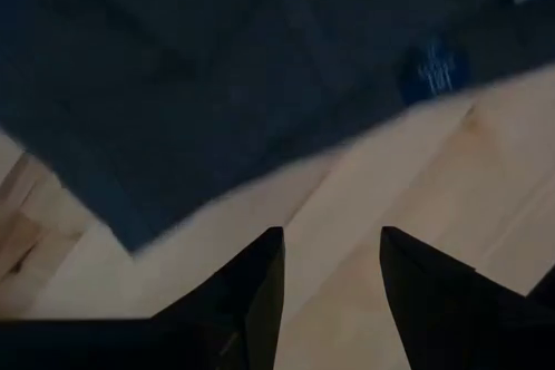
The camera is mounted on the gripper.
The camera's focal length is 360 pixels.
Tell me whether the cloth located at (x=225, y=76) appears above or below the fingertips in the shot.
Above.
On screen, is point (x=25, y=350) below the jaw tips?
Yes.
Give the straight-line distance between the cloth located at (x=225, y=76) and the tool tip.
0.115 m.
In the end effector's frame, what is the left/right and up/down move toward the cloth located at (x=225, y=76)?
0.051 m to the left; 0.042 m up.
